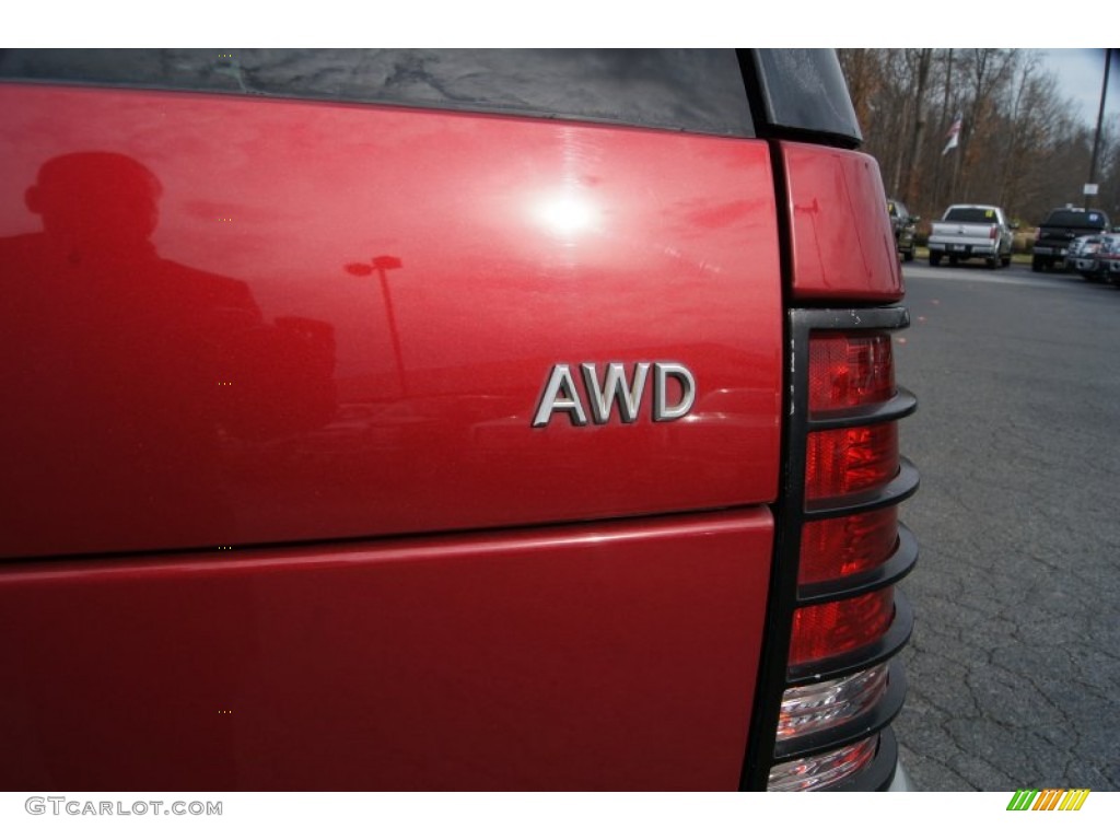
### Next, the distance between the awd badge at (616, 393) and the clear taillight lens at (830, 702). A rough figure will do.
345 mm

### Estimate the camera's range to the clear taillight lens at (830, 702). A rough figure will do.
964 mm

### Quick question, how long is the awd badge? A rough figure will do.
110 mm

